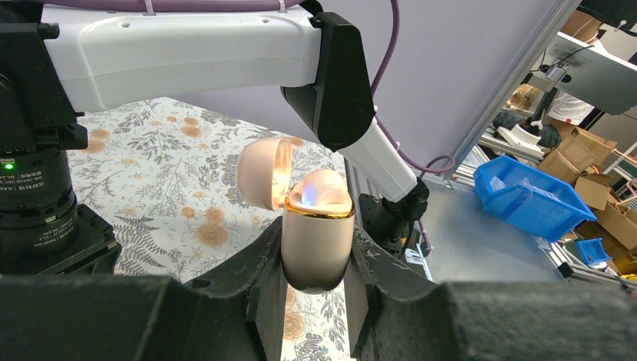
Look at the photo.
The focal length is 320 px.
Q1. Work out how far point column 606, row 194 is from the camera's viewpoint. (in centimeters) No need to be exact. Number only.
A1. 279

Q2. What depth would a depth sensor at the camera report for point column 183, row 229? (in centimeters) No need to be exact. Number only.
A2. 47

Q3. From where the camera is, is point column 44, row 81 the more distant one compared to point column 523, row 237? (Y/N)
A3. N

Q4. From where the camera sits, does point column 528, row 342 lie nearer than point column 532, row 89? (Y/N)
A4. Y

